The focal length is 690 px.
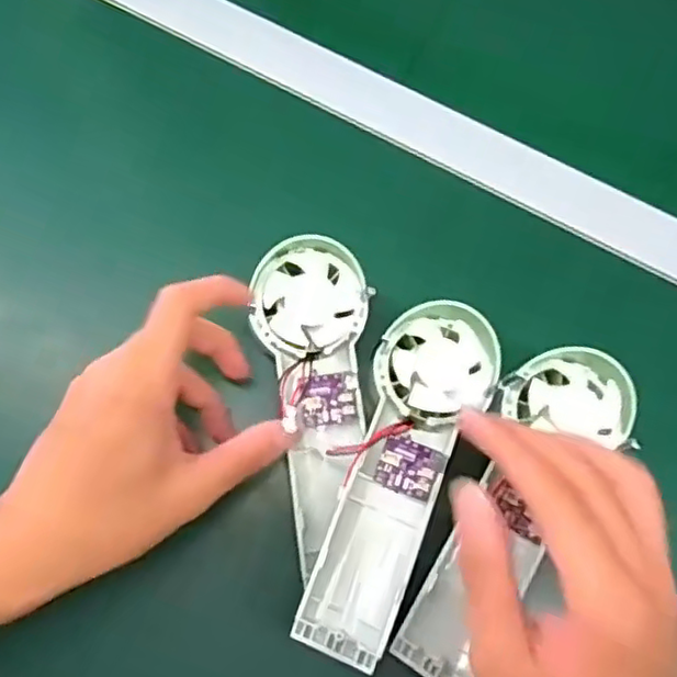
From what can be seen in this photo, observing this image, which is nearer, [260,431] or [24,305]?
[260,431]

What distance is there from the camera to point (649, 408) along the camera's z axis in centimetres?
48.5

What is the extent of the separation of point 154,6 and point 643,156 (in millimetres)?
363

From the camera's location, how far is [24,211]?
80.9 cm

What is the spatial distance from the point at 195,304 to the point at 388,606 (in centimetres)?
16.8

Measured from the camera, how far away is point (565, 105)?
20.39 inches

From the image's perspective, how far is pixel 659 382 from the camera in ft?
1.586

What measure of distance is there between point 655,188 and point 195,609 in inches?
16.17

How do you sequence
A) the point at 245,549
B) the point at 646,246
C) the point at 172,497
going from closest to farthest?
1. the point at 172,497
2. the point at 245,549
3. the point at 646,246

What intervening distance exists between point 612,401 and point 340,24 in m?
0.335

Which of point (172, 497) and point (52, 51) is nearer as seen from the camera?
point (172, 497)

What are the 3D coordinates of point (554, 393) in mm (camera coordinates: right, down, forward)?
(110, 27, 367)

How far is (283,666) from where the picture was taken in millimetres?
406

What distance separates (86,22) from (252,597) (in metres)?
0.648

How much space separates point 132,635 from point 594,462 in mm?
261

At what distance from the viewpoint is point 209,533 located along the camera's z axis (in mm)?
409

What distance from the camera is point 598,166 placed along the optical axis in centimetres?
51.5

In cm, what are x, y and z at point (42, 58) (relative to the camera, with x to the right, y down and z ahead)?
(-33.6, -31.8, 74.4)

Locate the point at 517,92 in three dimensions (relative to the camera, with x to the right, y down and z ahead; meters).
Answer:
(0.136, -0.189, 0.525)

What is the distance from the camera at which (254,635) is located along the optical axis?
40.7cm

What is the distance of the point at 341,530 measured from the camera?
1.157 feet

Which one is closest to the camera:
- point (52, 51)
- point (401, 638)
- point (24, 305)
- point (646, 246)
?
point (401, 638)

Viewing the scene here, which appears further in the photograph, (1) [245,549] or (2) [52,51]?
(2) [52,51]
